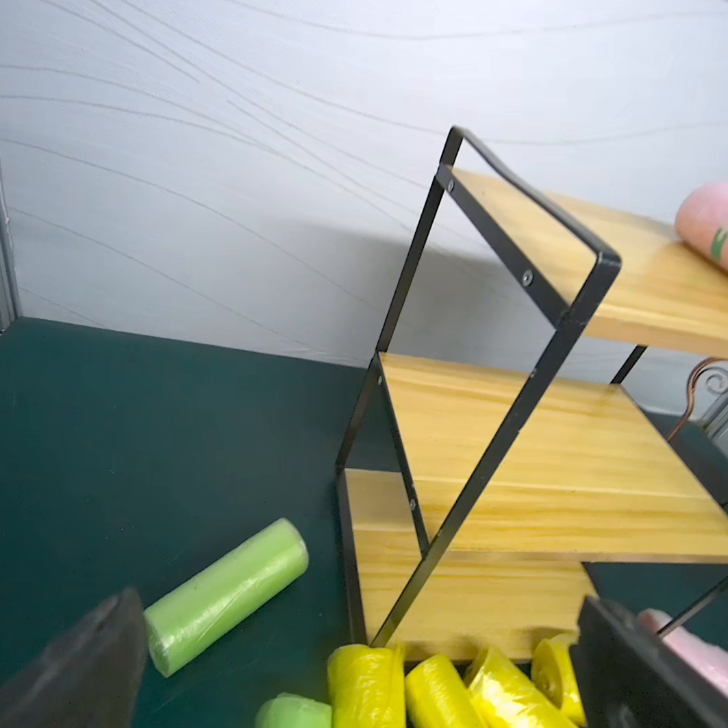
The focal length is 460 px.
Tapping the light green roll at (187, 620) on its right edge sends it which way, toward the centre or away from the centre of the image? Away from the centre
If a sheet slid horizontally across the camera's lens and covered the outermost yellow roll at (366, 671) before the light green roll at (187, 620), which side did it come in from, left or right? Right
